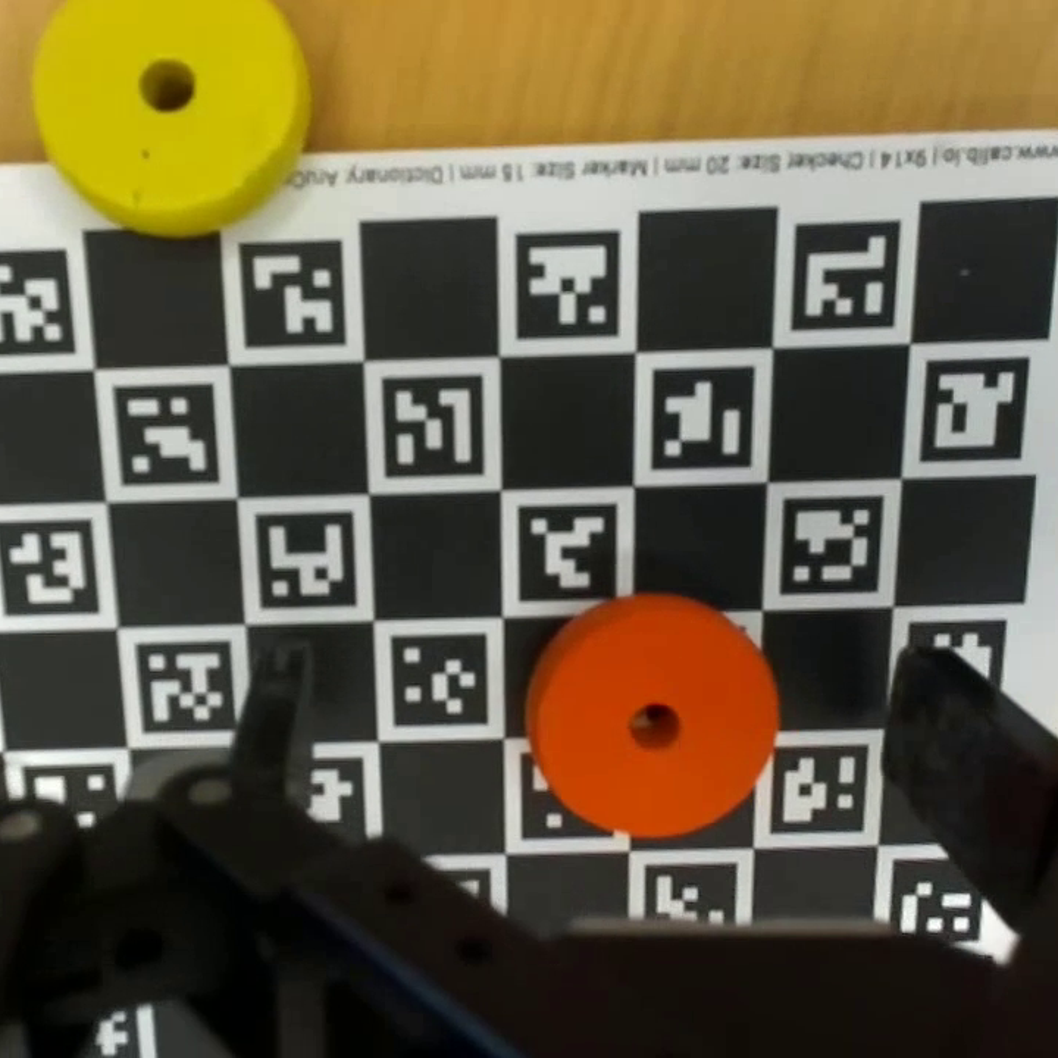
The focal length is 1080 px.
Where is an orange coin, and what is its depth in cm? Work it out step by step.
Pixel: (616, 710)
Endpoints: (526, 717), (779, 717)
Span in the image = 779 - 526 = 253 px
Actual span ≈ 3.7 cm
Depth = focal length · actual span / span in the image = 1080 · 3.7 / 253 = 15.8 cm
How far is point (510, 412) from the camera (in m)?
0.160
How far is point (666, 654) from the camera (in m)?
0.157
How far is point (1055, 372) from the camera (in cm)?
15.8
